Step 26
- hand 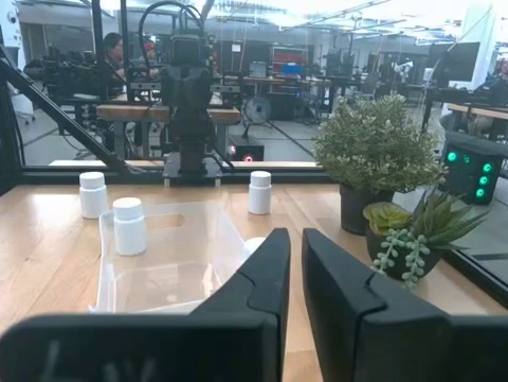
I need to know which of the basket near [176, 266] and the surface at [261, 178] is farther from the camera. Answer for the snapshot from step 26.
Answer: The surface at [261, 178].
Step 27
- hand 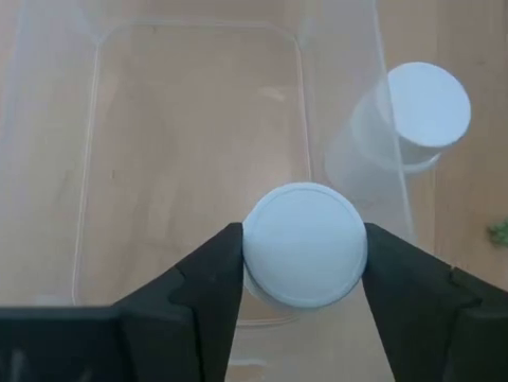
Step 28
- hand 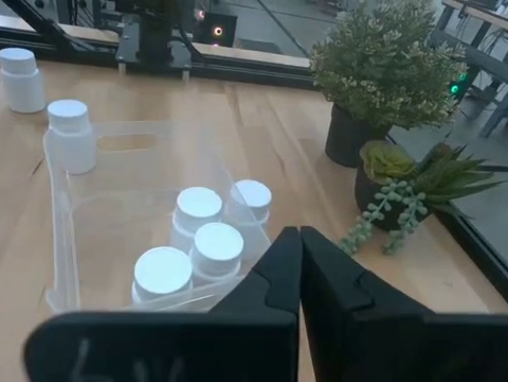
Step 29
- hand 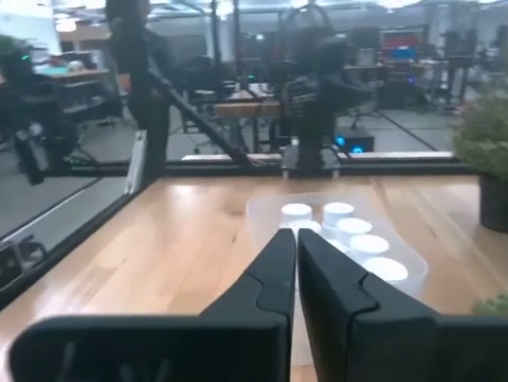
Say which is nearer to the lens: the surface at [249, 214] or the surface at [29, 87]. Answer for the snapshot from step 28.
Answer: The surface at [249, 214].
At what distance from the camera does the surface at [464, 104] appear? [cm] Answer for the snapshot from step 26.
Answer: 322.2 centimetres.
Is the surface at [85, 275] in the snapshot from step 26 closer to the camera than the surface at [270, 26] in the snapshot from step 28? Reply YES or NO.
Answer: YES.
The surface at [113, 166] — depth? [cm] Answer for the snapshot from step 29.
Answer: 82.9 centimetres.
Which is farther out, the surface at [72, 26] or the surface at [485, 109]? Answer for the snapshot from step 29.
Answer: The surface at [72, 26].
